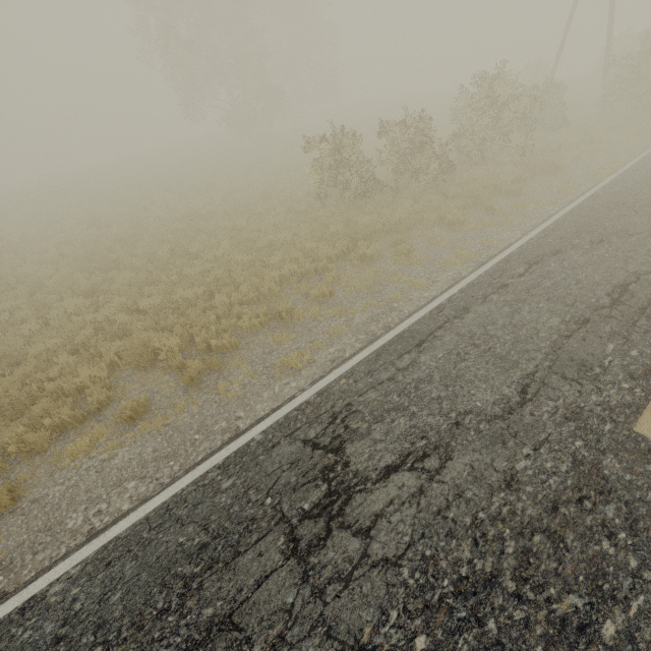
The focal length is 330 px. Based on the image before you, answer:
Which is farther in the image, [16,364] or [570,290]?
[16,364]

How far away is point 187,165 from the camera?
87.2ft

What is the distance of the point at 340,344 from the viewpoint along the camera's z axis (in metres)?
6.55

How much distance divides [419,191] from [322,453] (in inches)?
446

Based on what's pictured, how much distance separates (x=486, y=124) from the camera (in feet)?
42.3

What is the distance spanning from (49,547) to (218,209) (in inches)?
547

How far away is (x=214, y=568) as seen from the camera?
3.60 m

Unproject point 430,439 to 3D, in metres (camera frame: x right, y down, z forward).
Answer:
(1.41, 1.53, 4.35)

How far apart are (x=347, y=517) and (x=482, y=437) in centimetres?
200

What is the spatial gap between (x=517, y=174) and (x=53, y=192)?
3143 cm

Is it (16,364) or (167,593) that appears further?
(16,364)

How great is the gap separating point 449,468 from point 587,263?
5.89 m

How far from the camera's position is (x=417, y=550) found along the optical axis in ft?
11.1

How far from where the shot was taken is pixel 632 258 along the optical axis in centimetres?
679

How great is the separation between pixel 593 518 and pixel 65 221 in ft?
79.5

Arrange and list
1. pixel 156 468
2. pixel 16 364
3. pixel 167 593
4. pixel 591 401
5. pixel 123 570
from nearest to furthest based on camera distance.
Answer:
pixel 167 593, pixel 123 570, pixel 591 401, pixel 156 468, pixel 16 364

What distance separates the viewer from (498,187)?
11.4 metres

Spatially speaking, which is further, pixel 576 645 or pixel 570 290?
pixel 570 290

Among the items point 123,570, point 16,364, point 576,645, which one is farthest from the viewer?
point 16,364

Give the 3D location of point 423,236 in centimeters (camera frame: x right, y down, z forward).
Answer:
(296, -268, 980)

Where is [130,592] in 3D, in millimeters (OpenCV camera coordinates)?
(-2131, 2921, 3561)

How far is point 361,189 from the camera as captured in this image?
12.5 meters

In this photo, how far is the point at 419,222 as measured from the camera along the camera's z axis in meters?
10.8
